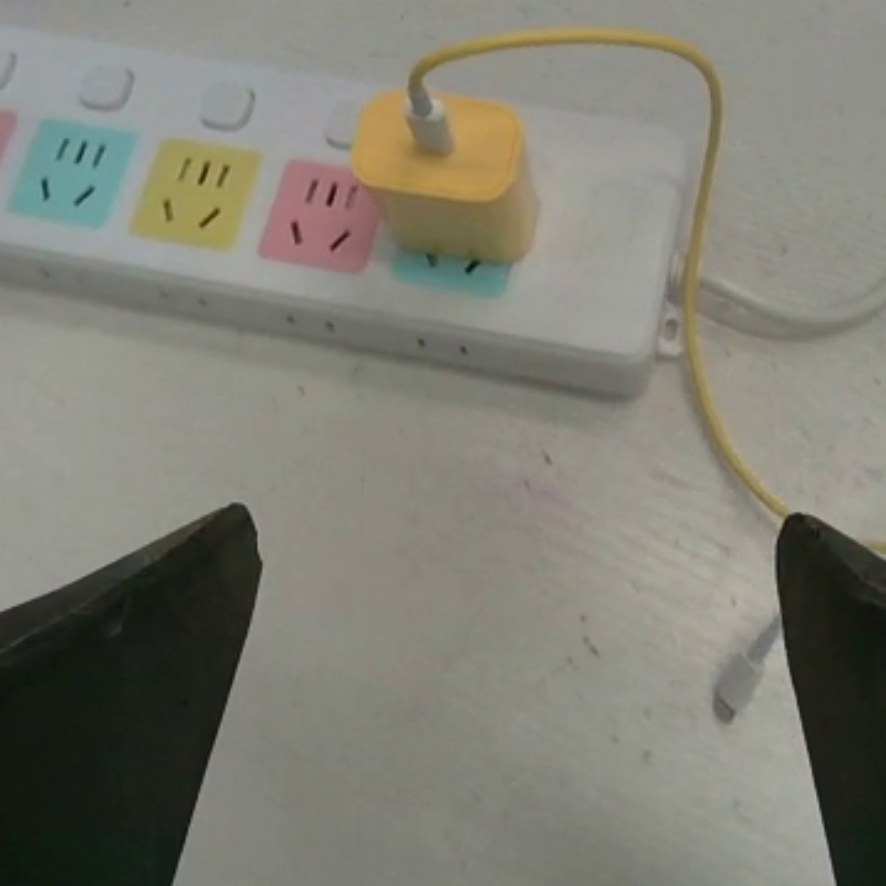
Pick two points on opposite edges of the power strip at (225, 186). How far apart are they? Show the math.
Actual size ≈ 8.2 cm
Edge pixels: (203, 318), (247, 65)
Apparent size = √((247 − 203)² + (318 − 65)²) = 257 px
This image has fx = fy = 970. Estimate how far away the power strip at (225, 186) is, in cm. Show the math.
Distance from the camera = focal length × actual size ÷ apparent size = 970 × 8.2 ÷ 257 = 30.9 cm
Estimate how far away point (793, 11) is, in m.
0.332
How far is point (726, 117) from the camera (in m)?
0.322
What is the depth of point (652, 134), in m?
0.287
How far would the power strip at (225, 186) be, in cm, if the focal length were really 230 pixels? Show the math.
Distance from the camera = focal length × actual size ÷ apparent size = 230 × 8.2 ÷ 257 = 7.3 cm
